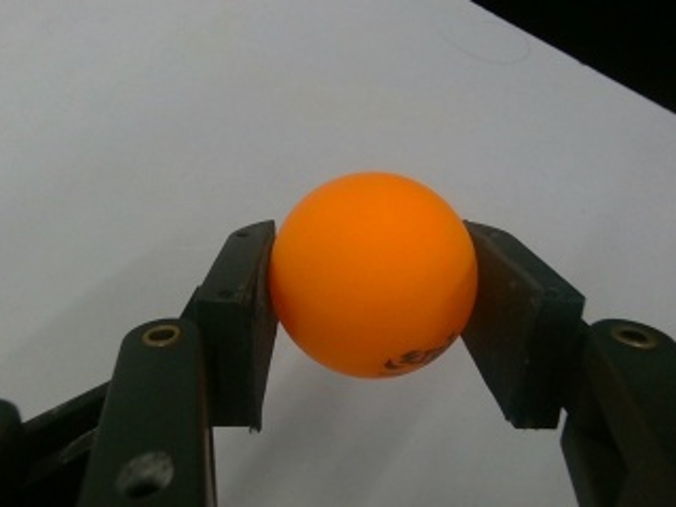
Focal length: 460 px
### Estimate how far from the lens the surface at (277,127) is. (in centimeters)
approximately 20 cm

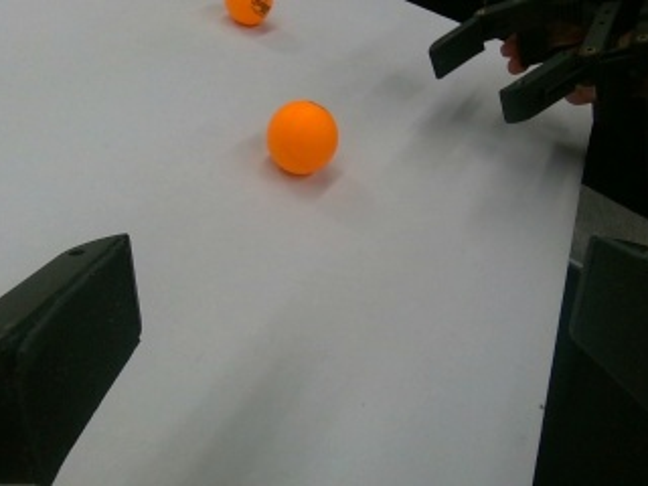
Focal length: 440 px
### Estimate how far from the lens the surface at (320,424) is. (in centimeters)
approximately 16 cm

